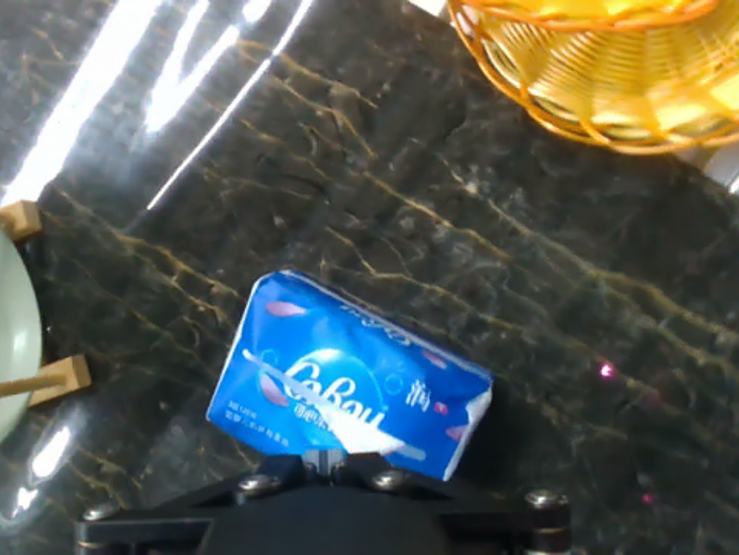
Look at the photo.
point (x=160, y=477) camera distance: 48.9 cm
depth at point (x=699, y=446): 40.7 cm
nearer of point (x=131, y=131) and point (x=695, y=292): Point (x=695, y=292)
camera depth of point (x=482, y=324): 42.9 cm
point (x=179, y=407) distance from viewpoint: 48.1 cm
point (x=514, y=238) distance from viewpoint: 42.3 cm
